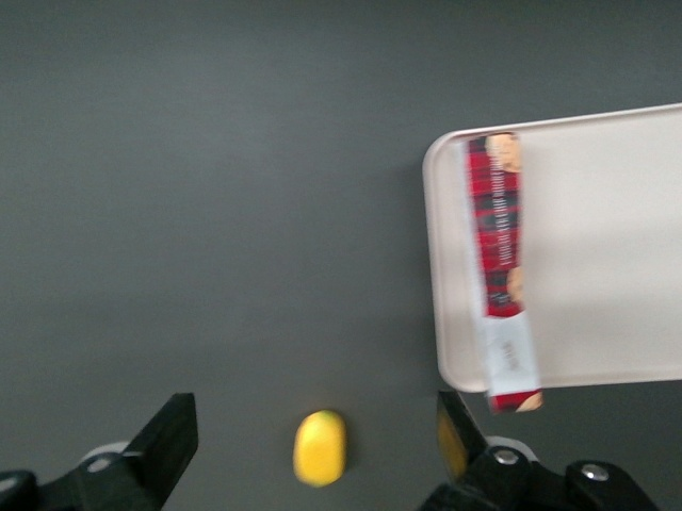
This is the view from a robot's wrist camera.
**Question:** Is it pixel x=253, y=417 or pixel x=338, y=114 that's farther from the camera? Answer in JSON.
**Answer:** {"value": "pixel x=253, y=417"}

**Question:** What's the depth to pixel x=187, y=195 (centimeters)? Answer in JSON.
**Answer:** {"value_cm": 40.6}

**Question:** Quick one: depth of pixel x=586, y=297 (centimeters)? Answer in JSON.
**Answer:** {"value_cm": 39.5}

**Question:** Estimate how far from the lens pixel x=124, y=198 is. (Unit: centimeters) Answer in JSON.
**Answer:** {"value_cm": 41.1}

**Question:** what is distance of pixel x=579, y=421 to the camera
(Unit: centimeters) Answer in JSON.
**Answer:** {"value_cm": 42.2}

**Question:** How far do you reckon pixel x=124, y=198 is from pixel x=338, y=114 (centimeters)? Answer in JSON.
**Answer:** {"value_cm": 22.9}

